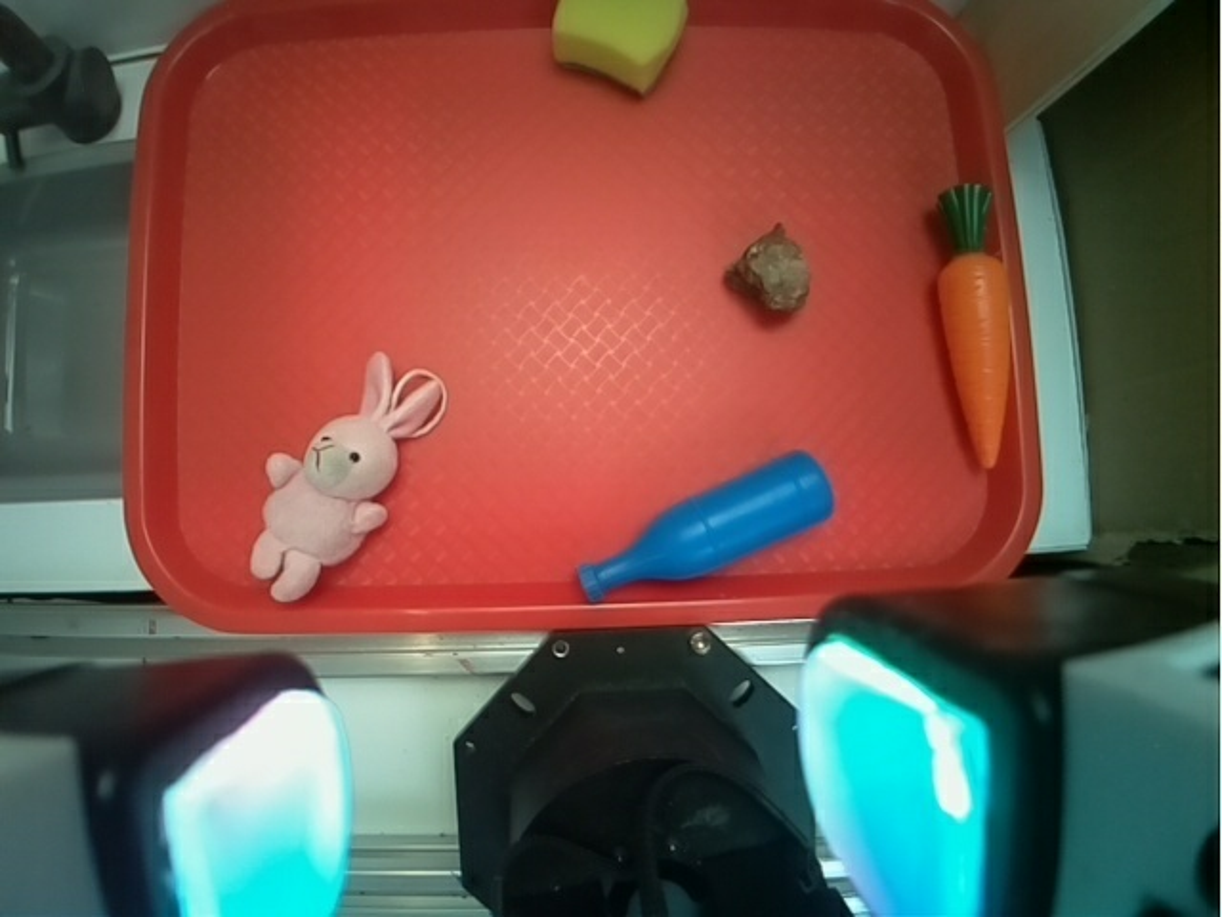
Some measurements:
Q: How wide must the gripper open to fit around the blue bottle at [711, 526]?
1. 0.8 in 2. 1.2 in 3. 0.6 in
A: 2. 1.2 in
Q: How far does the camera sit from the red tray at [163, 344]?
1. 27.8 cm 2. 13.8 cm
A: 1. 27.8 cm
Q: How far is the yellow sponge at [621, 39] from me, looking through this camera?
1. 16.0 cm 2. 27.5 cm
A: 2. 27.5 cm
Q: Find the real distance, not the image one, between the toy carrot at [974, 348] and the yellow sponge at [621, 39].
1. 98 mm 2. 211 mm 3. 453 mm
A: 2. 211 mm
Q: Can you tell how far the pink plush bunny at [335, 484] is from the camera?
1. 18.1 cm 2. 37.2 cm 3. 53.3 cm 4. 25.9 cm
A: 4. 25.9 cm
